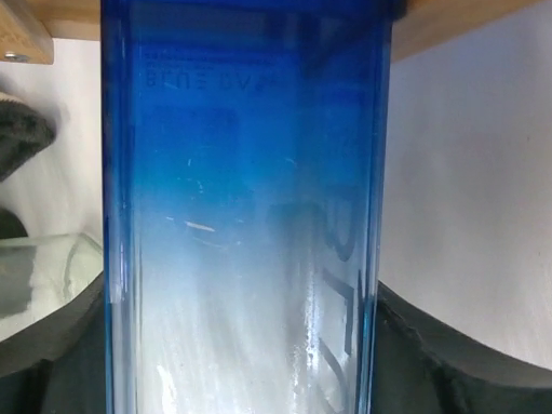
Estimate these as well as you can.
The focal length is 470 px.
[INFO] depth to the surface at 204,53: 91 mm
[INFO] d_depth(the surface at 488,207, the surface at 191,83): 64 mm
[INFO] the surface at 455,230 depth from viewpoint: 161 mm
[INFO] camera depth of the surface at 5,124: 252 mm
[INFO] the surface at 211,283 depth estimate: 97 mm
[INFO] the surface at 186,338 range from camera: 98 mm
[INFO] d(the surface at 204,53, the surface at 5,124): 211 mm
